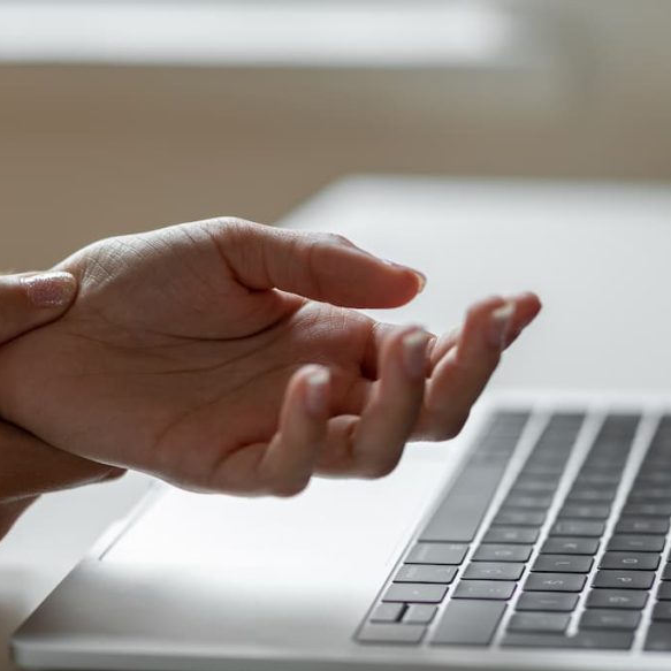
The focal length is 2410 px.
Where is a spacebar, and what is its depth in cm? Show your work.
Position in the image: (465, 502)
Endpoints: (437, 540), (505, 456)
Size in pixels = √((505 − 437)² + (540 − 456)²) = 108 px
True size ≈ 3.2 cm
Distance = focal length × true size ÷ size in pixels = 2410 × 3.2 ÷ 108 = 71.4 cm
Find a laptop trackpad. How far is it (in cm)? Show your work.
Position in the image: (289, 524)
Endpoints: (103, 556), (431, 502)
Size in pixels = √((431 − 103)² + (556 − 502)²) = 332 px
True size ≈ 9.7 cm
Distance = focal length × true size ÷ size in pixels = 2410 × 9.7 ÷ 332 = 70.4 cm
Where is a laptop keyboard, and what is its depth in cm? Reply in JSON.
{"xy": [596, 539], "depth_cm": 67.2}
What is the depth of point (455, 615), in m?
0.615
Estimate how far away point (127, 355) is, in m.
0.681
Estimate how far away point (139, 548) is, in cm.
68.7
